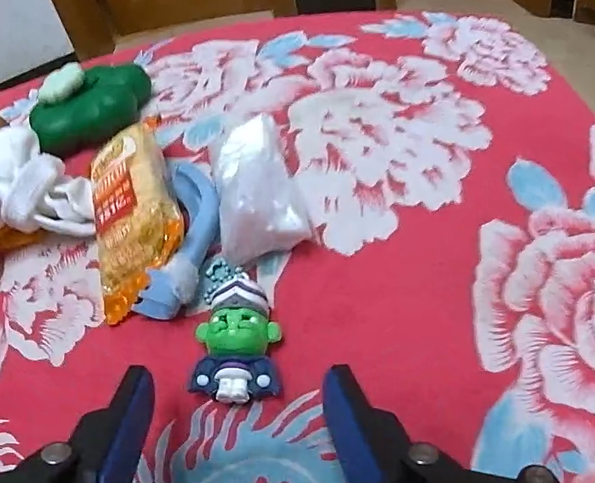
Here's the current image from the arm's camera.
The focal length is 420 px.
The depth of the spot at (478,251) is 16.5 centimeters.
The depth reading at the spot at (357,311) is 15.3 centimeters.
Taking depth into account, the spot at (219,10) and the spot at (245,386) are 201.1 centimeters apart.
